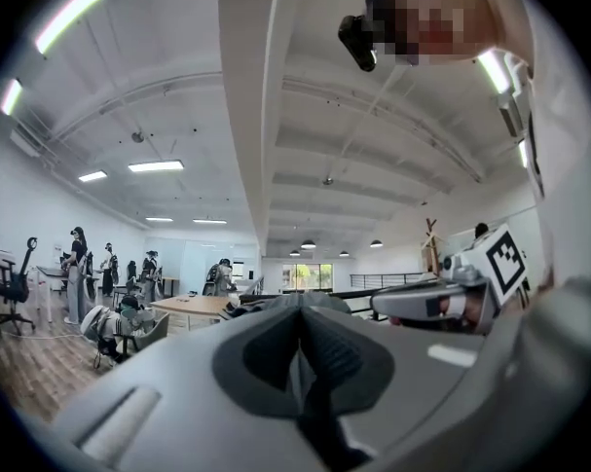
From where this photo was taken, how far away is pixel (358, 213), in metres?
5.47
In this image, which is closer: pixel (256, 216) or pixel (295, 287)?
pixel (256, 216)
How far would I have to move to get from pixel (358, 213) to pixel (337, 284) in a straight line, in metres?
3.09
